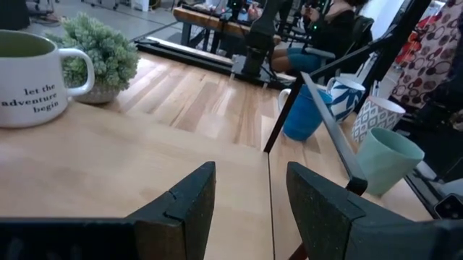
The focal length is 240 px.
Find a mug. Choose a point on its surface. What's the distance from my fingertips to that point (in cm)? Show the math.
Where the fingertips would meet: at (254, 172), depth ~ 11.0 cm
Mug: at (34, 92), depth ~ 26.4 cm
Ahead = object depth - fingertip depth = 26.4 - 11.0 = 15.4 cm
Right of the fingertips ~ -23.7 cm
Down from the fingertips ~ -6.4 cm
Total distance = sqrt(ahead**2 + right**2 + down**2) = sqrt(15.4**2 + (-23.7)**2 + (-6.4)**2) = 29.0 cm
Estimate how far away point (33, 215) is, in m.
0.200
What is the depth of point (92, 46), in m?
0.363
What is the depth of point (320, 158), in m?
0.478
